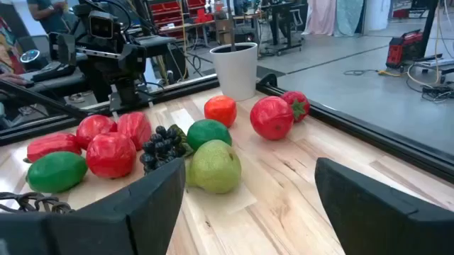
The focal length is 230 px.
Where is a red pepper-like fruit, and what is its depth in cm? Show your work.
Position in the image: (272, 112)
Edge pixels: (256, 102), (287, 133)
Size in pixels = √((287 - 256)² + (133 - 102)²) = 44 px
True size ≈ 8.0 cm
Distance = focal length × true size / size in pixels = 230 × 8.0 / 44 = 41.8 cm
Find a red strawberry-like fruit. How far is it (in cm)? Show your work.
Position in the image: (295, 98)
Edge pixels: (290, 91), (304, 117)
Size in pixels = √((304 - 290)² + (117 - 91)²) = 30 px
True size ≈ 6.2 cm
Distance = focal length × true size / size in pixels = 230 × 6.2 / 30 = 47.5 cm
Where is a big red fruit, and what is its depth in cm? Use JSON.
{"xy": [96, 124], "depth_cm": 47.9}
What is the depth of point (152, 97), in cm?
72.9
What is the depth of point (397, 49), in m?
3.186
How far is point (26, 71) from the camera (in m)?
1.578
